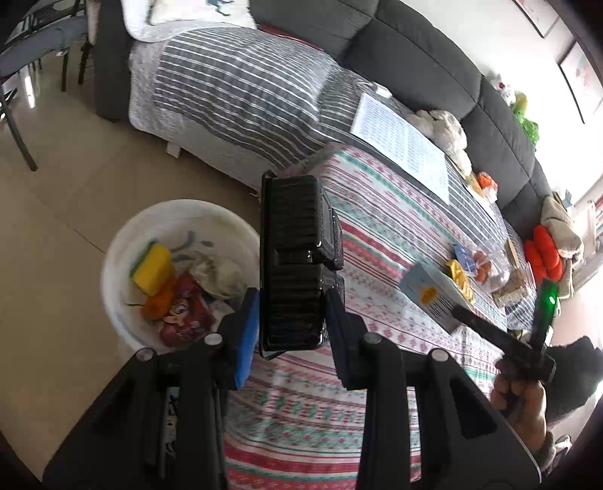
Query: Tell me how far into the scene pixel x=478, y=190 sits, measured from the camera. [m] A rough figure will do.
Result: Approx. 0.65 m.
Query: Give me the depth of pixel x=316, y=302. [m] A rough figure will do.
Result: Approx. 0.11 m.
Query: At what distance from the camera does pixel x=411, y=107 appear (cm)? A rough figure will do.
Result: Approx. 72 cm.
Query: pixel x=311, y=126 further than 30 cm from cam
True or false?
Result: True.
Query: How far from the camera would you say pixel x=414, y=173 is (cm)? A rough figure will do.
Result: Approx. 45 cm.
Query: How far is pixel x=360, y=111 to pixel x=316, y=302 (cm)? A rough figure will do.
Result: Approx. 49 cm.
